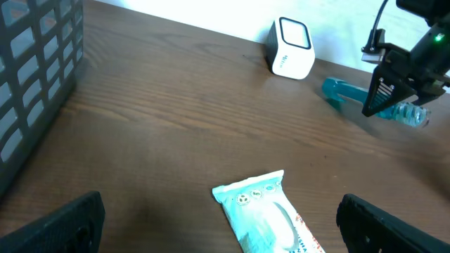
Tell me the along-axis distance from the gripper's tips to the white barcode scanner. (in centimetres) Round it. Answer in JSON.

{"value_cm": 41}

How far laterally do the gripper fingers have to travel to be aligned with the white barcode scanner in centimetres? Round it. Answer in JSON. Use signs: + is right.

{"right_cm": 13}

